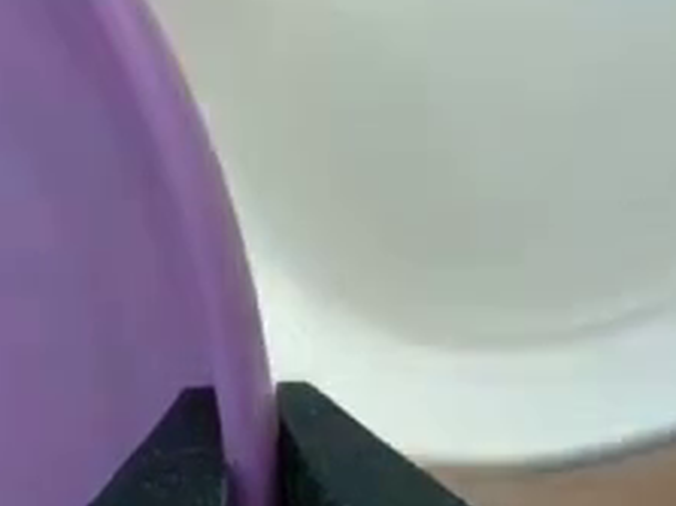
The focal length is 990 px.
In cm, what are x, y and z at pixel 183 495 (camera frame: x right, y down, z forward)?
(-1.2, 1.9, 7.6)

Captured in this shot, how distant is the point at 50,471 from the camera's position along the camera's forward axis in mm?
136

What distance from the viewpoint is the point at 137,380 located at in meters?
0.124

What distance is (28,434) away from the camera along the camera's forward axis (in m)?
0.137

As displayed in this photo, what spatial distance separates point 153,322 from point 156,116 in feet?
0.128

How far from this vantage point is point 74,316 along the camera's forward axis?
0.427ft

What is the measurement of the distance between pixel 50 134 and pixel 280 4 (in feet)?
0.482

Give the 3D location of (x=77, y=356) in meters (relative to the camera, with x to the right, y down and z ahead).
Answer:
(-0.036, 0.014, 0.131)

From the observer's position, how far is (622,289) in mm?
198

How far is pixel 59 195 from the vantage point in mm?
128

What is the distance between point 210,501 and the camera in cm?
7.6

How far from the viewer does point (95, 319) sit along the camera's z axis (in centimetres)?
12.8

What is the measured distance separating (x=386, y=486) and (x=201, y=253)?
2.6 cm

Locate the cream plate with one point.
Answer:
[622, 110]
